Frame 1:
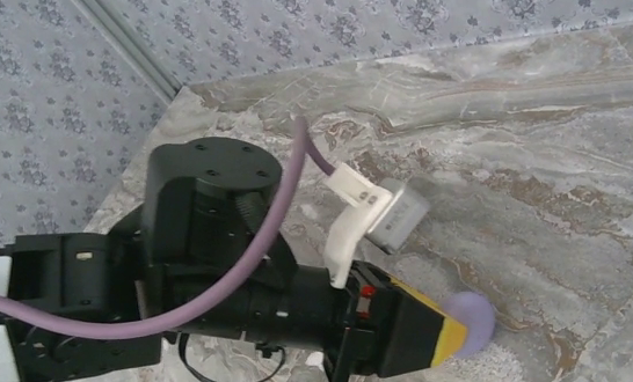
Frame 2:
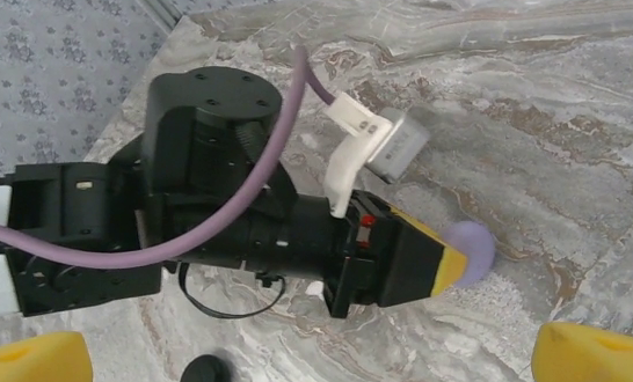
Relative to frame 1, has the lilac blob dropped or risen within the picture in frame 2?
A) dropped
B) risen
B
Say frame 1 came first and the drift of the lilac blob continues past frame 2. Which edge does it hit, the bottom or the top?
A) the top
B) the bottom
A
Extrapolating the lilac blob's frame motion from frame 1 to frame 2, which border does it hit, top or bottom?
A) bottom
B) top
B
